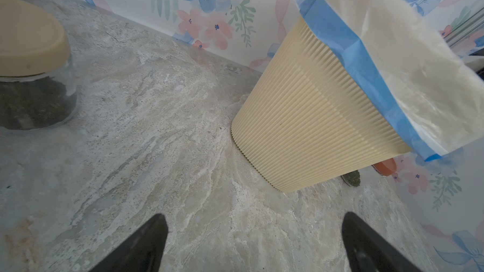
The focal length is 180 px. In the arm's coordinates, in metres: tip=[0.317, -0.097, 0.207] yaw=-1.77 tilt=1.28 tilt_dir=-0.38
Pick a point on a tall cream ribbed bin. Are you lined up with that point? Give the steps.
Tall cream ribbed bin: pixel (311, 131)
Where the gripper would land, going straight down: (173, 266)
Error right in the picture ≈ 0.114 m
Error up in the picture ≈ 0.132 m
Picture right, in the arm's axes = (cos(yaw), sin(yaw)) = (cos(-1.77), sin(-1.77)) = (-0.198, -0.980)
Picture up, in the arm's axes = (-sin(yaw), cos(yaw)) = (0.980, -0.198)
Move = error right × picture right + error up × picture up = 0.114 × (-0.198, -0.980) + 0.132 × (0.980, -0.198) = (0.107, -0.138) m
Goal = tip + move = (0.317, -0.097) + (0.107, -0.138) = (0.424, -0.235) m
Length of the move = √(0.107² + (-0.138)²) = 0.175 m
Lined up (within 0.02 m)? 0.175 ≥ 0.02, so no
